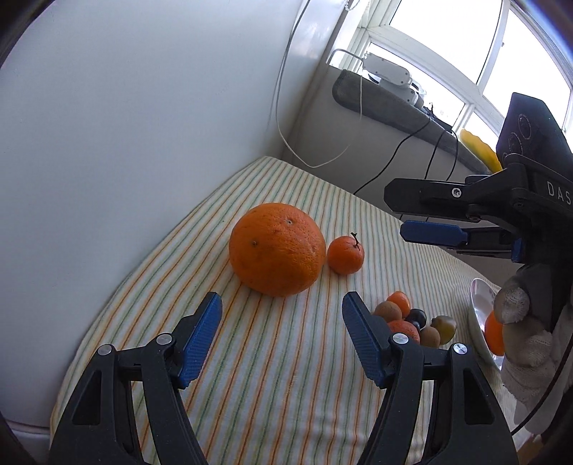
<question>Numbering the items starting from the image's left edge, which gets number 1, the brown round fruit seen at (389, 310) or the large orange seen at (277, 247)?
a) the large orange
b) the brown round fruit</question>
<answer>a)</answer>
<question>If the camera photo were rotated 360 degrees, which side of the large orange seen at (277, 247) would the brown round fruit seen at (389, 310) appear on: left or right?
a) left
b) right</question>
<answer>b)</answer>
